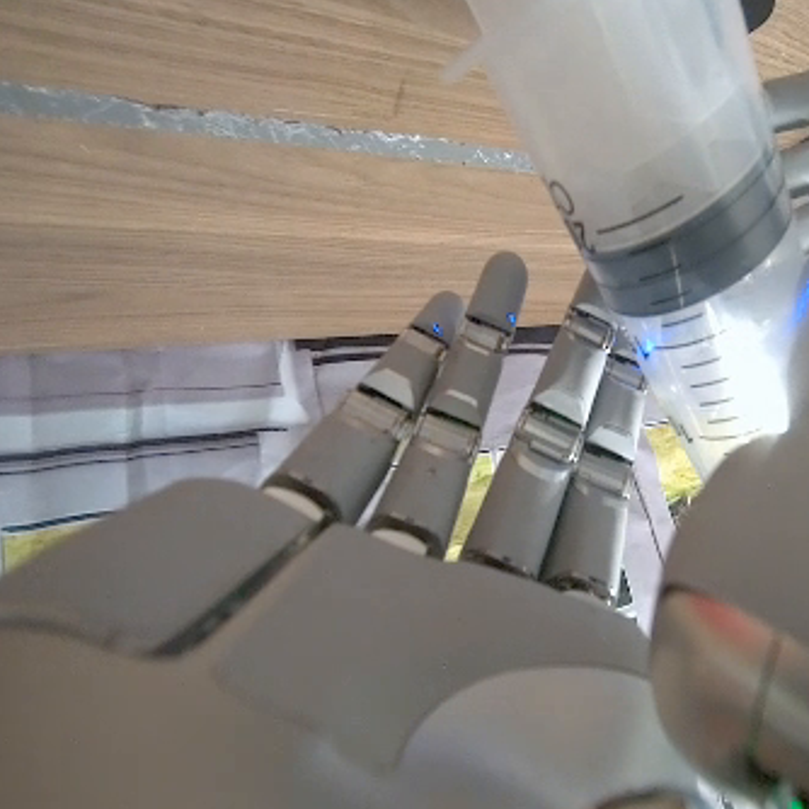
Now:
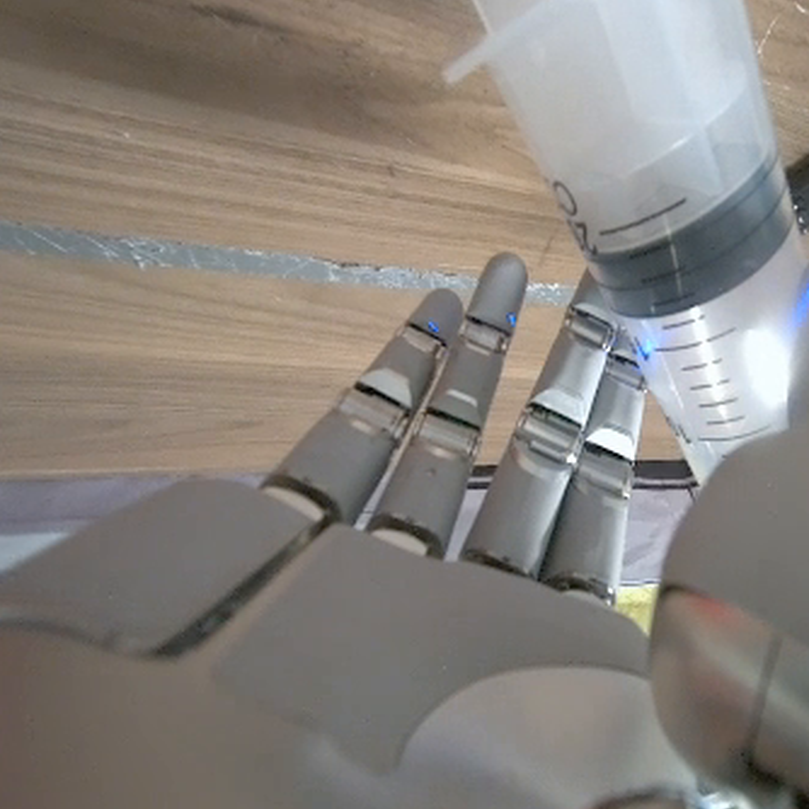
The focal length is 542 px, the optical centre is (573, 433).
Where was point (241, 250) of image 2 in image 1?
[19, 86]
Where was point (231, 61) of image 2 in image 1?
out of view
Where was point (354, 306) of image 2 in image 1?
[186, 159]
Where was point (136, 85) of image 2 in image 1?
out of view
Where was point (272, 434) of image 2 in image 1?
[117, 308]
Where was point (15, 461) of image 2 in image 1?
out of view
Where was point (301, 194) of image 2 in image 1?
[81, 16]
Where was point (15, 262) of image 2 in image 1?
out of view
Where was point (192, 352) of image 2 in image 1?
out of view
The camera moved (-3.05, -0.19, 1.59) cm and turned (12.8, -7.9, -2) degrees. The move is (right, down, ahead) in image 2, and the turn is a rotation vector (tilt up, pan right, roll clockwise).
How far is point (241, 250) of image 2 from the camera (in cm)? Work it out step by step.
In image 1: (19, 86)
Lens distortion: small, but non-square pixels can throw off triangulation
Depth ~ 28.0 cm
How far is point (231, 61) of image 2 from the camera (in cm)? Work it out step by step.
In image 1: out of view, so can't triangulate
Depth ~ 20.7 cm
